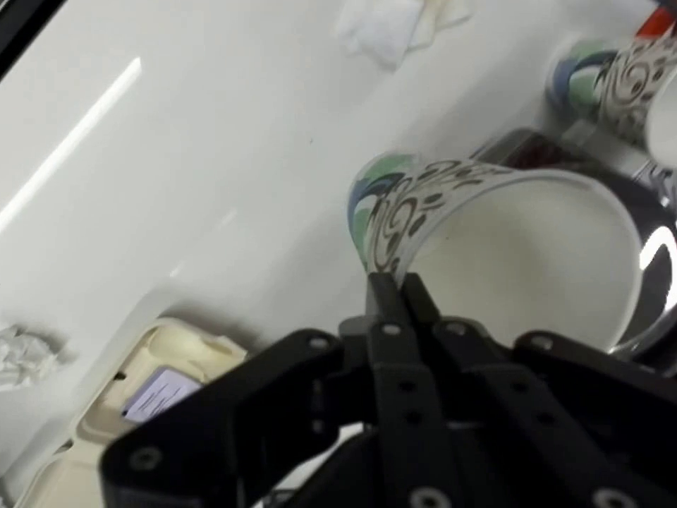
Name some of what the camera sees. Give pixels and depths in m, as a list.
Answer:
- white patterned paper cup [396,211]: 0.197 m

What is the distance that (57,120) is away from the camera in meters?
0.319

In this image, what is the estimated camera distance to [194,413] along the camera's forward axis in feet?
0.308

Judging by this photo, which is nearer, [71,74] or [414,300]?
[414,300]

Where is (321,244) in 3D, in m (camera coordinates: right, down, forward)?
(-0.015, -0.008, 0.445)

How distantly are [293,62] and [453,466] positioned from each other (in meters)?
0.328

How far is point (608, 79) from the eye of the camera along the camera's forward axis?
388mm

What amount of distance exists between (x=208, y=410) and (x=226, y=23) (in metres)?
0.297

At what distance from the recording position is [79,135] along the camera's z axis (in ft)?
1.077

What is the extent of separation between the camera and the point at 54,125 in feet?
1.049

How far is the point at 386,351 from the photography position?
11.7cm

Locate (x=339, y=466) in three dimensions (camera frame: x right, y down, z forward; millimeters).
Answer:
(0, 36, 87)

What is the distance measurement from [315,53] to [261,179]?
0.098m

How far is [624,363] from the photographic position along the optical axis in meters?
0.118

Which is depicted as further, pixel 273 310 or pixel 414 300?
pixel 273 310

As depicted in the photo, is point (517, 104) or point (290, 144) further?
point (517, 104)

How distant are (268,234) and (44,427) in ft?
0.860

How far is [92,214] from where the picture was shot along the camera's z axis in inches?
14.07
